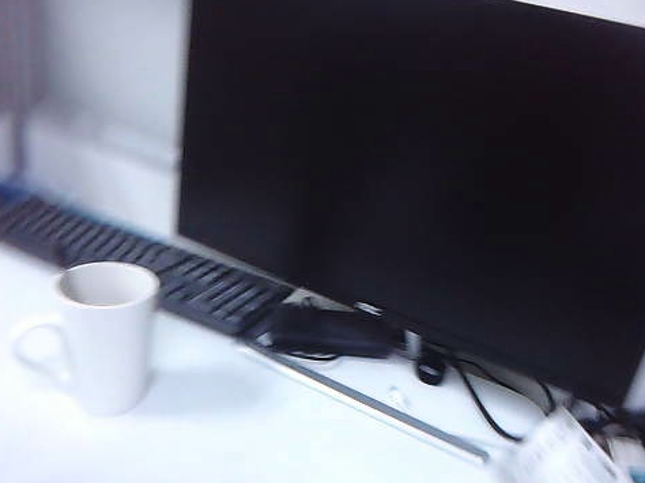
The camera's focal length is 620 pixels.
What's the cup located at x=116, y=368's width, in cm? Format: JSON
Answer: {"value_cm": 10}
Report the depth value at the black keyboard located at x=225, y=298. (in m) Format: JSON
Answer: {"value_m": 0.76}
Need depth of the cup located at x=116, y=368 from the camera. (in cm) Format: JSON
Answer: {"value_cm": 55}
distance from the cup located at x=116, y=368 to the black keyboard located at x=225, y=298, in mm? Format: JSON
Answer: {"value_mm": 221}
